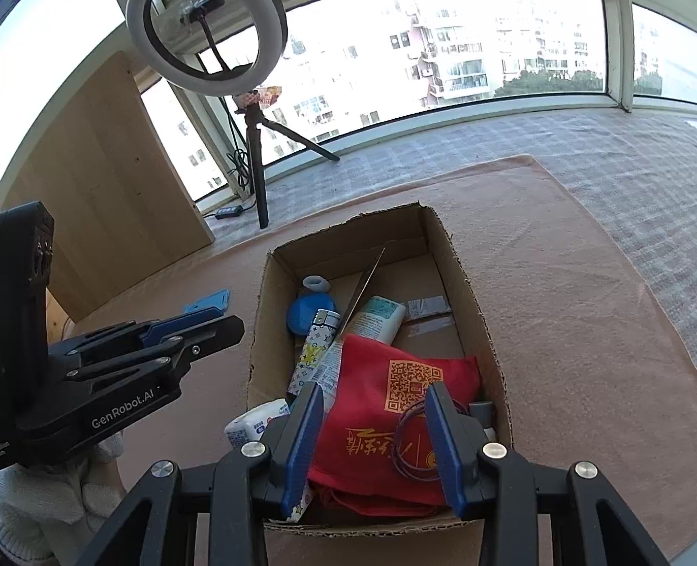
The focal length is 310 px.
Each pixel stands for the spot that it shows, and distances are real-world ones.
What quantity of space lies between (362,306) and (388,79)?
0.460 meters

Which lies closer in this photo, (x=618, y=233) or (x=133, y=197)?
(x=618, y=233)

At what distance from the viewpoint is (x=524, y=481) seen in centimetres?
5.5

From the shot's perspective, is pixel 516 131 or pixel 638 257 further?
pixel 516 131

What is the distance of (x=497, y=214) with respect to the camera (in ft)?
1.089

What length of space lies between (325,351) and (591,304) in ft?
0.812

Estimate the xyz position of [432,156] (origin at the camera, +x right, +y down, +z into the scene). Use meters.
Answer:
(0.131, -0.207, 0.466)

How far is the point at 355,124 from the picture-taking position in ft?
1.847

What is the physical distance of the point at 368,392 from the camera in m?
0.186

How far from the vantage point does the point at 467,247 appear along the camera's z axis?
0.314m

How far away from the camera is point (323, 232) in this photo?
0.306 m

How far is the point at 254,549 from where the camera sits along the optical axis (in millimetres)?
41

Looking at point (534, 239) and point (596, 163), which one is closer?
point (534, 239)

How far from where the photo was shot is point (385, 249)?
0.319 meters

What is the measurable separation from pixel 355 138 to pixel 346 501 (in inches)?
22.68

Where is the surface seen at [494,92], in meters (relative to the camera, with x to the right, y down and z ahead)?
(0.287, -0.404, 0.509)

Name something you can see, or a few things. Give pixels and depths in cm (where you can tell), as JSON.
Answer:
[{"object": "open cardboard box", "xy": [478, 313], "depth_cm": 19.1}, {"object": "ring light", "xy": [207, 34]}, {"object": "white tube", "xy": [379, 321], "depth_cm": 25.7}, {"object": "pink mat", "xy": [575, 272], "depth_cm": 24.8}, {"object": "purple hair tie", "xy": [415, 445]}, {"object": "red pouch", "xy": [363, 397], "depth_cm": 18.4}]

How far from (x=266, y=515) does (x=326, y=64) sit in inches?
24.62
